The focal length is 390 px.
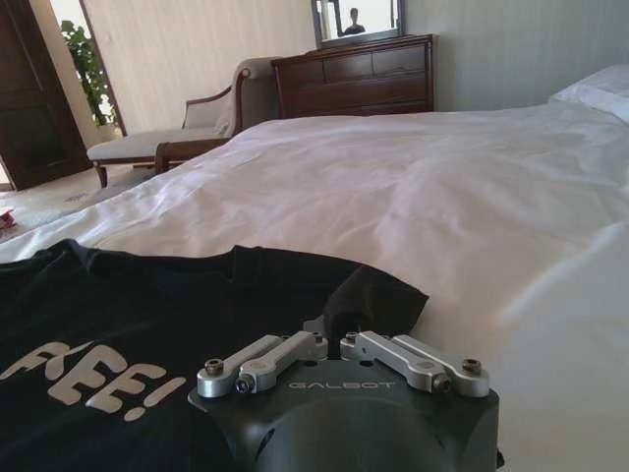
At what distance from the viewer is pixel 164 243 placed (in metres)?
0.54

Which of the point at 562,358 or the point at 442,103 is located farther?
the point at 442,103

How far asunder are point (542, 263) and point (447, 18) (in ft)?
9.83

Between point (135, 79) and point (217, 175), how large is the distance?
3770mm

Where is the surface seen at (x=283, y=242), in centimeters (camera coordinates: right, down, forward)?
(-3.3, 0.4, 49.1)

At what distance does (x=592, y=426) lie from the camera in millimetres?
226

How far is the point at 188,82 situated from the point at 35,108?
6.157 feet

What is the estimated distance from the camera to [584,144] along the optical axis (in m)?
0.65

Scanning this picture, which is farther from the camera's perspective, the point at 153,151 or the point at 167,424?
the point at 153,151

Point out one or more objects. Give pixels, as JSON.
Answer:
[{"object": "black fabric", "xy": [369, 295]}]

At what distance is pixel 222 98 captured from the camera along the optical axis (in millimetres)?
3476

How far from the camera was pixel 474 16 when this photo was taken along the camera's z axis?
2.70 metres

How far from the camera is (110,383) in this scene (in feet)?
0.99

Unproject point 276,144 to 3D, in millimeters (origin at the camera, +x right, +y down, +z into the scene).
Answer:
(-89, -257, 1039)

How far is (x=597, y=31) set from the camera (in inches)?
99.14

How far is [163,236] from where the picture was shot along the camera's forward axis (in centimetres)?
56.1

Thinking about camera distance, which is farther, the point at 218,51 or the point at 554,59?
the point at 218,51

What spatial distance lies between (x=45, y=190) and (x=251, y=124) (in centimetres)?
248.2
